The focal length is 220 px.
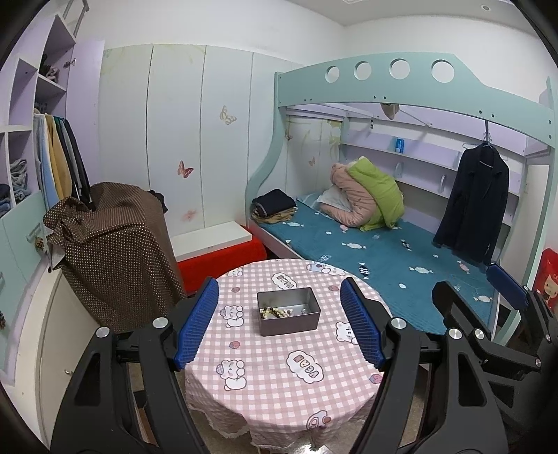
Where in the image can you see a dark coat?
[474,206]

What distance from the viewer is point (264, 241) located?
1.669 metres

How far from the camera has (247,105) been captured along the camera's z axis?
4.880ft

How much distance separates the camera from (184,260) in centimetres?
131.4

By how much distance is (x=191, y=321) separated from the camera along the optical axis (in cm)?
8.1

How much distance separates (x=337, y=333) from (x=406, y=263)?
985mm

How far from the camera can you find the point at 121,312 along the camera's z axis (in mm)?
721

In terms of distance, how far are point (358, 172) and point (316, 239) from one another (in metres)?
0.670

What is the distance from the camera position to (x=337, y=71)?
1091mm

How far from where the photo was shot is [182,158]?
136.6cm

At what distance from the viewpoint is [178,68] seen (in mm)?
1072

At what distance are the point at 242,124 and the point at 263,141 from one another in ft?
0.780

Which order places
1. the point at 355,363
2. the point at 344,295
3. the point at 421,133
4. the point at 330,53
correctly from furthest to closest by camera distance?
1. the point at 330,53
2. the point at 421,133
3. the point at 355,363
4. the point at 344,295

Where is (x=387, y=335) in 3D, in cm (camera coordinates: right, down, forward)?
(4.4, 4.5, 7.1)

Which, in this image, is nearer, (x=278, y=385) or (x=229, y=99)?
(x=278, y=385)

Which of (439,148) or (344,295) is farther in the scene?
(439,148)

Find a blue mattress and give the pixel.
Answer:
(384,251)

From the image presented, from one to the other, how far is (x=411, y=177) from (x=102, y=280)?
228.0 centimetres

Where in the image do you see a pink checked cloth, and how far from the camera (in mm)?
(279, 367), 390 mm

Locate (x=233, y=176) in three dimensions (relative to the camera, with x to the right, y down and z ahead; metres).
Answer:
(-0.369, -0.388, 1.655)

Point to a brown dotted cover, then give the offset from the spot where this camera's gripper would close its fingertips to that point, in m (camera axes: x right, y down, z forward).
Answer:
[112,251], offset (-0.647, 0.070, 0.508)

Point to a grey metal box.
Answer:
(288, 316)
